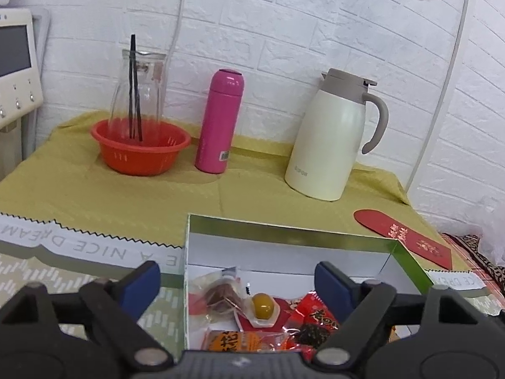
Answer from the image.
Query: If the pink bottle located at [225, 91] is nudged a bit to the right in the camera view, does the horizontal gap between it and the cream thermos jug located at [329, 136] shrink?
Result: yes
Query: If the pink bottle located at [225, 91] and the cream thermos jug located at [329, 136] got mixed up and traded places, where would the cream thermos jug located at [329, 136] sit relative to the pink bottle located at [225, 91] afterward, left or right?
Result: left
